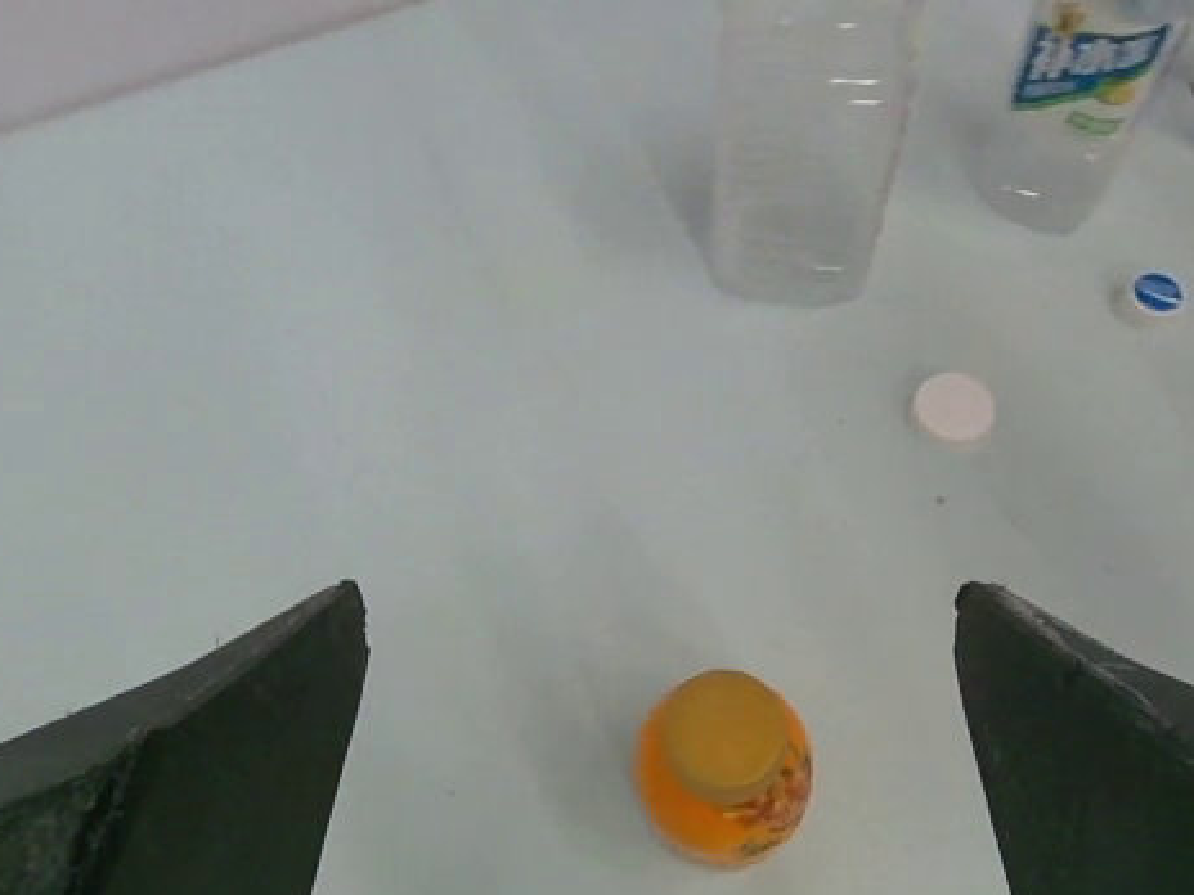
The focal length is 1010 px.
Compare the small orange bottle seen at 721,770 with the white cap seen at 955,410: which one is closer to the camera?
Looks like the small orange bottle.
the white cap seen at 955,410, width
3.9cm wide.
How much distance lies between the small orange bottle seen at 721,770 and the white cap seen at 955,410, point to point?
About 25.2cm.
